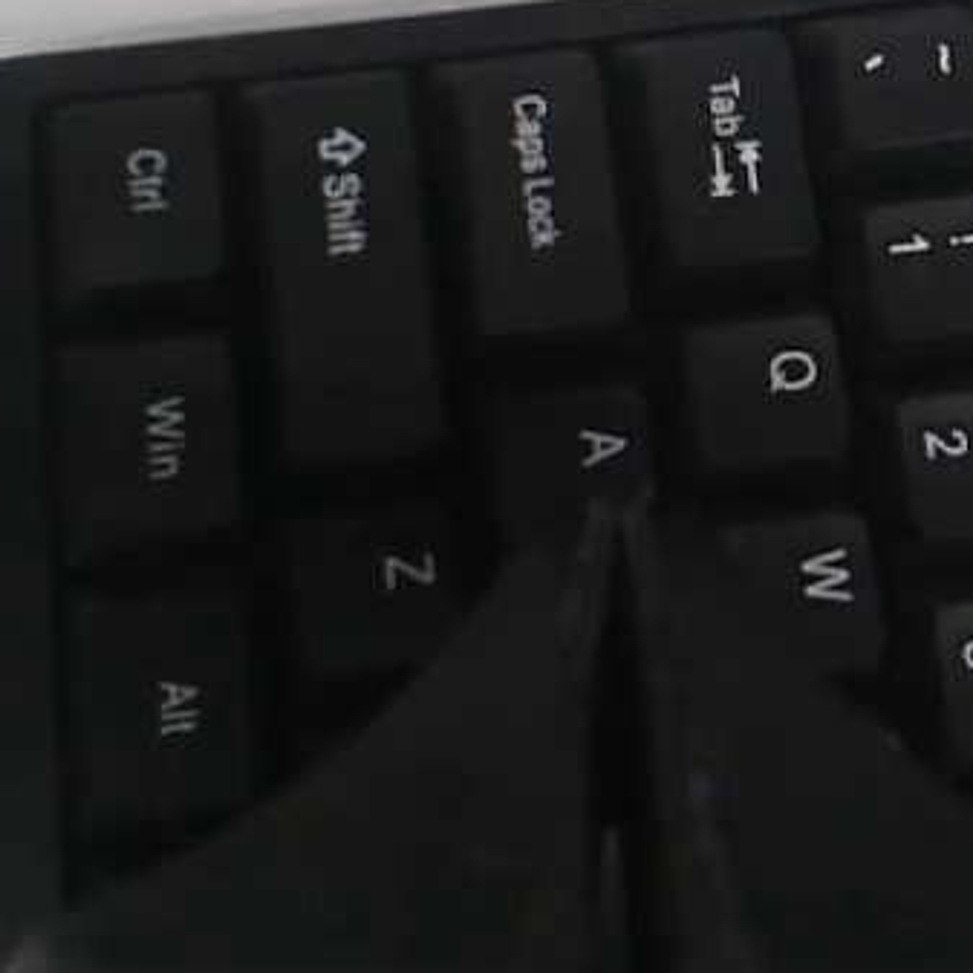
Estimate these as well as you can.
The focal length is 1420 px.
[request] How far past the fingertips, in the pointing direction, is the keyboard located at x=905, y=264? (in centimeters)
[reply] 2.8
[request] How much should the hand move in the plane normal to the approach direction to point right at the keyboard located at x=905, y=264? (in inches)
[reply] 1.1 right; 1.1 up
